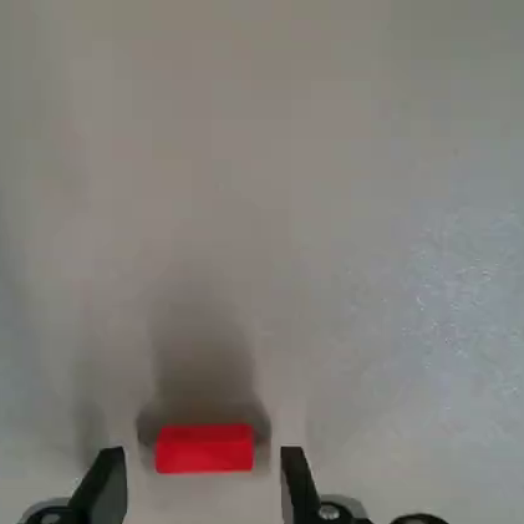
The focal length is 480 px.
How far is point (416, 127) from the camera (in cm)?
15.0
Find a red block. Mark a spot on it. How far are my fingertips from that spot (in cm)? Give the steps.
Where the fingertips would meet: pixel (206, 469), depth ≈ 15.6 cm
Red block: pixel (188, 448), depth ≈ 15.4 cm
Ahead = object depth - fingertip depth = 15.4 - 15.6 = -0.2 cm
Right of the fingertips ≈ -0.6 cm
Down from the fingertips ≈ -0.7 cm
Total distance = √(ahead² + right² + down²) = √((-0.2)² + (-0.6)² + (-0.7)²) = 0.9 cm
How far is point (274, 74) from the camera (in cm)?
14.6
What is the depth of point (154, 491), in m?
0.17
